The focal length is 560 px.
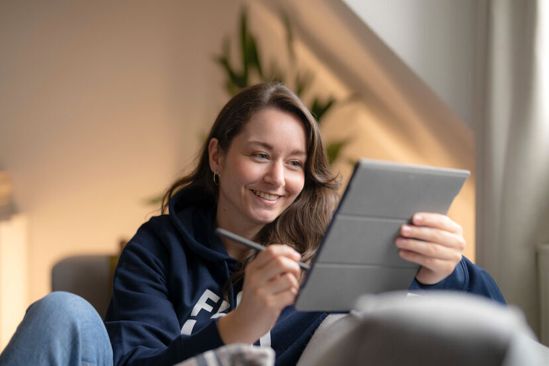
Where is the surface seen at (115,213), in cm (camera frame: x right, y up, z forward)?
(-76, -15, 267)

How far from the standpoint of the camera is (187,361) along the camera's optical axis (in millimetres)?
717

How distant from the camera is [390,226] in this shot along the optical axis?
0.81 m

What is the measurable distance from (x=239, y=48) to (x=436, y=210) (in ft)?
6.62

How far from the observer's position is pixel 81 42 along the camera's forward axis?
2650mm

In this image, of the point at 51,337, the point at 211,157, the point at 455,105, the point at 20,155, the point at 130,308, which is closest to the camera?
the point at 51,337

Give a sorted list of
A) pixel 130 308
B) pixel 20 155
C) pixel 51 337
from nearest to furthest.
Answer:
pixel 51 337 → pixel 130 308 → pixel 20 155

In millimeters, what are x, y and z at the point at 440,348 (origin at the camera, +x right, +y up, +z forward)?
(165, -164, 558)

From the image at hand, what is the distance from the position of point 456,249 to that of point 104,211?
6.82 feet

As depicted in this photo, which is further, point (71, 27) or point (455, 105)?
point (71, 27)

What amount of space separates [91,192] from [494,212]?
1862 mm

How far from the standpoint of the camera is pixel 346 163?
2.71 meters

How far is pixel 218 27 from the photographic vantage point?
8.86 feet

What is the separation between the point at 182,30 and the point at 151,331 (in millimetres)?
1933

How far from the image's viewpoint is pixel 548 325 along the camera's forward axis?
1422 mm

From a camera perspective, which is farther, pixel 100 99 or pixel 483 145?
pixel 100 99

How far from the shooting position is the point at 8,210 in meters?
2.52

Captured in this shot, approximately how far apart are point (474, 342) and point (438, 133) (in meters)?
1.49

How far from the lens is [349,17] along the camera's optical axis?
1.78 metres

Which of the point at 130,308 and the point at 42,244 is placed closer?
the point at 130,308

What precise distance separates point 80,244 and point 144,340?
177cm

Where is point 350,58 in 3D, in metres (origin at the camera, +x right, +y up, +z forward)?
(0.31, 0.50, 2.30)

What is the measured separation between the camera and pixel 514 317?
570 millimetres
